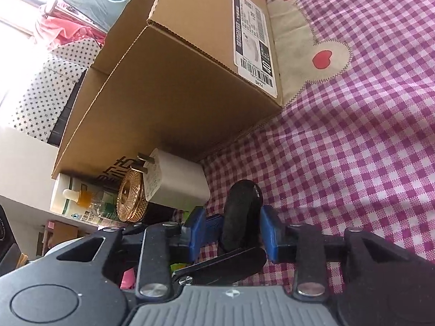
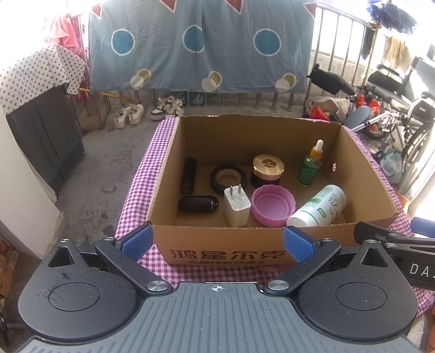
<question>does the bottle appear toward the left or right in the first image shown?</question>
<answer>Left</answer>
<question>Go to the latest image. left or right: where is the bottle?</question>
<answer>Right</answer>
